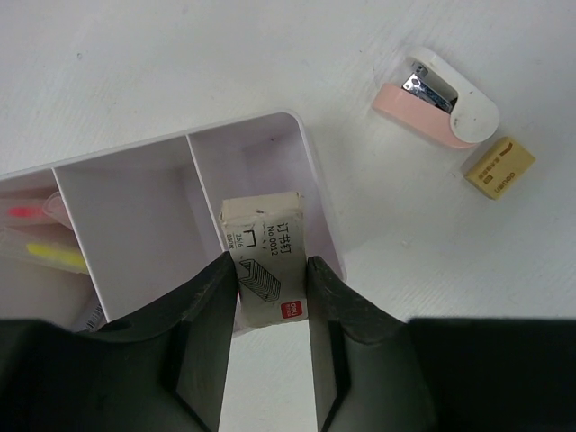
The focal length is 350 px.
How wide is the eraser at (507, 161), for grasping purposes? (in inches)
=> 0.9
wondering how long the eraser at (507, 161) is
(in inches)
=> 1.3
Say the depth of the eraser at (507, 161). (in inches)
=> 8.1
